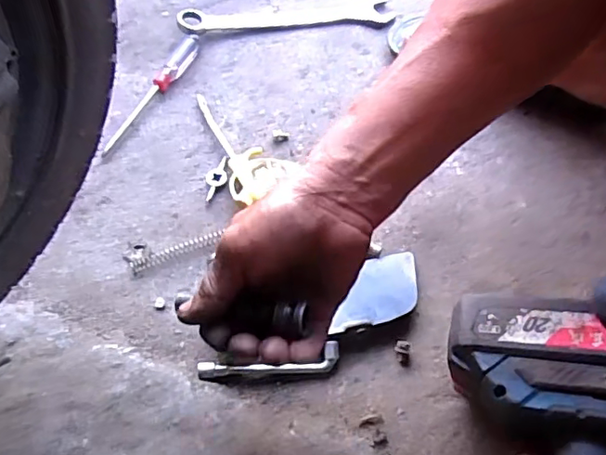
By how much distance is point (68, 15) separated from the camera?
1.008 feet

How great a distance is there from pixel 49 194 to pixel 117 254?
0.14 meters

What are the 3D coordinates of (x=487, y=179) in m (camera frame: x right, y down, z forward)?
(0.171, -0.044, 0.527)

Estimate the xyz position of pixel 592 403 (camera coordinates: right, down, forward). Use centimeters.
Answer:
(16.9, 10.3, 33.4)

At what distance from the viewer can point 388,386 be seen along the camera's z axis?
17.05 inches

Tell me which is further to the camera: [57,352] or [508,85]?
[57,352]

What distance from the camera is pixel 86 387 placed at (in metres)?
0.41

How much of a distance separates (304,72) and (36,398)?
0.39 meters

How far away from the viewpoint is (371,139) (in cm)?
32.2

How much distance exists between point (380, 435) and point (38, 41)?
337 mm

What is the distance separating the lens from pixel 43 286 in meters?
0.48

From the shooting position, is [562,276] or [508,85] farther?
[562,276]

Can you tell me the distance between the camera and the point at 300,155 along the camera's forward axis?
0.55 meters

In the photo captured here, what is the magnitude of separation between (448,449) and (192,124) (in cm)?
37.3

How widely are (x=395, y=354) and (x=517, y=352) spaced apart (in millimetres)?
105

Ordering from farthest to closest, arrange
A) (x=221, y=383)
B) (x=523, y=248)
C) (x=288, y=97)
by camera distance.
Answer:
(x=288, y=97) > (x=523, y=248) > (x=221, y=383)

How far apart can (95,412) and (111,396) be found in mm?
15

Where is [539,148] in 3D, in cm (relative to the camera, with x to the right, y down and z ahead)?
(22.4, -7.5, 54.0)

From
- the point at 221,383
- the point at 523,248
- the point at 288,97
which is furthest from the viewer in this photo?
the point at 288,97

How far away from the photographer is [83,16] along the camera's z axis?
0.32 m

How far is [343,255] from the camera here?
34.1cm

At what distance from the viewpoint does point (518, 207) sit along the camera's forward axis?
512 millimetres
